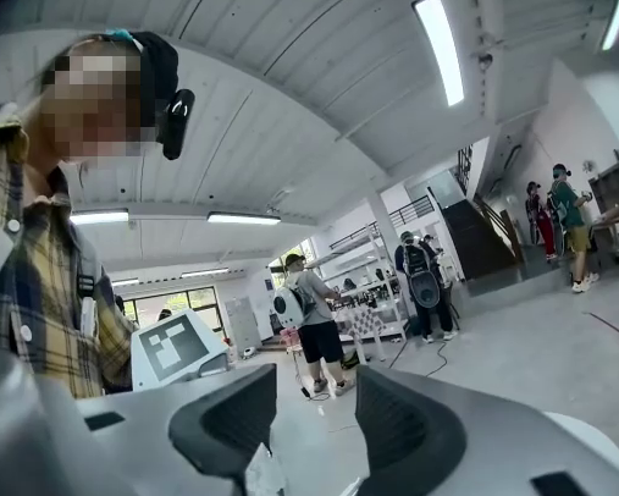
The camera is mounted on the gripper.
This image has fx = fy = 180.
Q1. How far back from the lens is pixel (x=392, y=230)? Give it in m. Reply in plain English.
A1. The distance from the camera to pixel (x=392, y=230) is 3.12 m.

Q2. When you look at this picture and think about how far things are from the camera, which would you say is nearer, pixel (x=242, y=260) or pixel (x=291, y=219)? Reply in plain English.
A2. Depth-wise, of pixel (x=242, y=260) and pixel (x=291, y=219), the nearer is pixel (x=291, y=219).

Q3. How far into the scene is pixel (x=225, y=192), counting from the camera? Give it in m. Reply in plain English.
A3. Measured from the camera, pixel (x=225, y=192) is 2.47 m away.

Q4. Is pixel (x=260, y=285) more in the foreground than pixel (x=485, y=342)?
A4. no

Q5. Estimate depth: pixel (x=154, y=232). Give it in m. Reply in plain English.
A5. The depth at pixel (x=154, y=232) is 2.51 m.

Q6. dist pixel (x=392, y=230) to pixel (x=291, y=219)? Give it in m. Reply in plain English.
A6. From pixel (x=392, y=230) to pixel (x=291, y=219) it is 1.94 m.

